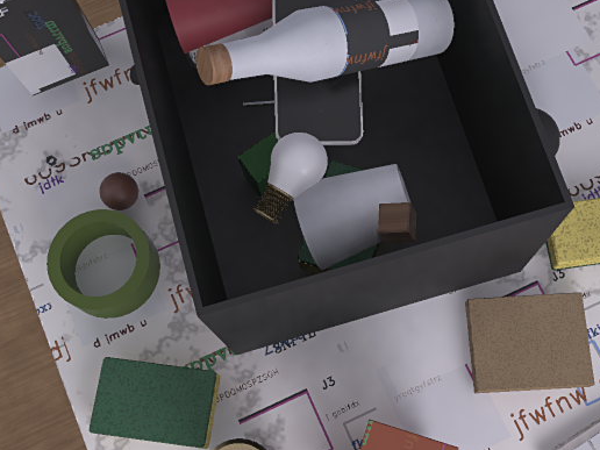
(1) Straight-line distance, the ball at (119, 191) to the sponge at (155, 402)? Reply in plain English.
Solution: Straight-line distance, the ball at (119, 191) to the sponge at (155, 402): 21.6 centimeters.
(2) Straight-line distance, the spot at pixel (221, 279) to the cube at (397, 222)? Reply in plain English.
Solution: Straight-line distance, the spot at pixel (221, 279) to the cube at (397, 222): 22.5 centimeters.
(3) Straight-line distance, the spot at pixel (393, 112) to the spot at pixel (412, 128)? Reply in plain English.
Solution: Straight-line distance, the spot at pixel (393, 112) to the spot at pixel (412, 128): 2.7 centimeters.
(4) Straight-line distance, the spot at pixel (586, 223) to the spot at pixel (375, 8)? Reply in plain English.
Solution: Straight-line distance, the spot at pixel (586, 223) to the spot at pixel (375, 8): 31.2 centimeters.
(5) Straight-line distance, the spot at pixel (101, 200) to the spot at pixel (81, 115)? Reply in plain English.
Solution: Straight-line distance, the spot at pixel (101, 200) to the spot at pixel (81, 115): 11.4 centimeters.
